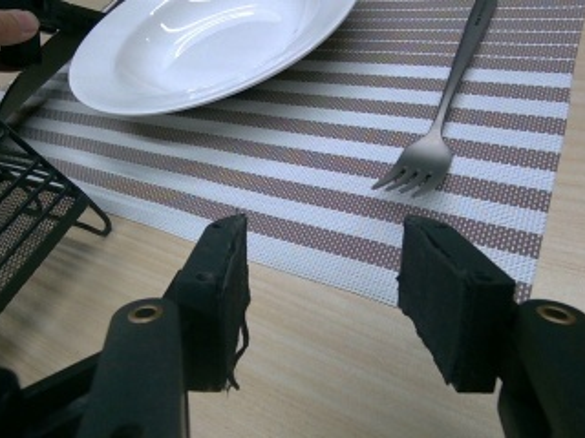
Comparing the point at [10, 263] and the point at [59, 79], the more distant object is the point at [59, 79].
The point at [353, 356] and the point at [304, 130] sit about 5.1 inches from each other.
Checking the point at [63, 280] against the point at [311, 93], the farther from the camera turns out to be the point at [311, 93].
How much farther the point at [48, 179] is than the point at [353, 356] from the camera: 1.3 inches.
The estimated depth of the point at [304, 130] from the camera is 9.0 inches.
